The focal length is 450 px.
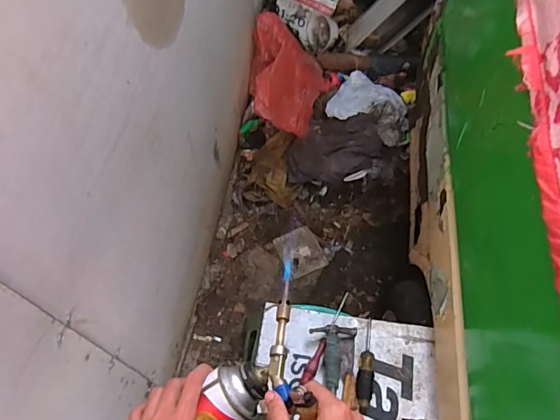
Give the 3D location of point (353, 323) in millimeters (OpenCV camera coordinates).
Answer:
(159, 248, 978)

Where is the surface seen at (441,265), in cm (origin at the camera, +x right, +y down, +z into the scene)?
(32.1, 11.2, 90.0)

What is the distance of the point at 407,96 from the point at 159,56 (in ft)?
3.632

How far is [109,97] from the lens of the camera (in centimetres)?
66.3

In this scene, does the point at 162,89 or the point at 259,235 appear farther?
the point at 259,235

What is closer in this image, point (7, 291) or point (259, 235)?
point (7, 291)

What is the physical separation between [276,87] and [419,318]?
0.849m

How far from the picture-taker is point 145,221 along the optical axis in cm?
87.1

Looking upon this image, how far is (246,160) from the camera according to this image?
1.651 meters

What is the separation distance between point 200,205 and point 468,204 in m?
0.668

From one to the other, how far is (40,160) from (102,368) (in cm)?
41.3

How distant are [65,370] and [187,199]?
530mm

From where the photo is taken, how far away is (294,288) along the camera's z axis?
4.876ft

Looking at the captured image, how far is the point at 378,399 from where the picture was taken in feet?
3.000

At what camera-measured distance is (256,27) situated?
1.510 metres

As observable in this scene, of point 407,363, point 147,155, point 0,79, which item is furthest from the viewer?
point 407,363

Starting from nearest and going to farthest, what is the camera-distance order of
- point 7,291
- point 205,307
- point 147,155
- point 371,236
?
point 7,291
point 147,155
point 205,307
point 371,236

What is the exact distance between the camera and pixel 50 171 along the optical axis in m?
0.545

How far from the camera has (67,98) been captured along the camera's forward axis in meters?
0.556

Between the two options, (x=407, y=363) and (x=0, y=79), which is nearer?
(x=0, y=79)

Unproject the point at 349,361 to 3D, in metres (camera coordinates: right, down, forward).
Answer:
(0.146, 0.318, 0.939)

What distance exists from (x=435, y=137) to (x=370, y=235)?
0.617 meters

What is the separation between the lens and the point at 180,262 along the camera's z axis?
1120 millimetres
